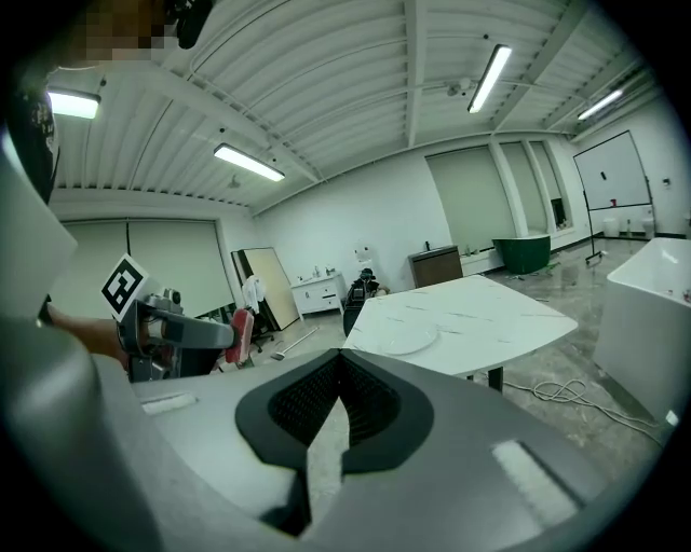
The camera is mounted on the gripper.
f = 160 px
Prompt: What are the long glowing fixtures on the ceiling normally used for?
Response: Lighting the room

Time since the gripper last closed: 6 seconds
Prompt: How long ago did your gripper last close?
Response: My gripper last closed 6 seconds ago.

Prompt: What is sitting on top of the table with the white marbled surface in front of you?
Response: A white plate

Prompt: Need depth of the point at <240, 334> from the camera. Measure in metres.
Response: 0.15 meters

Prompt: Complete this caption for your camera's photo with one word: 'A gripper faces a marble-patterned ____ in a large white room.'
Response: Table

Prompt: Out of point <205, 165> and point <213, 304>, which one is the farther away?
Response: point <213, 304>

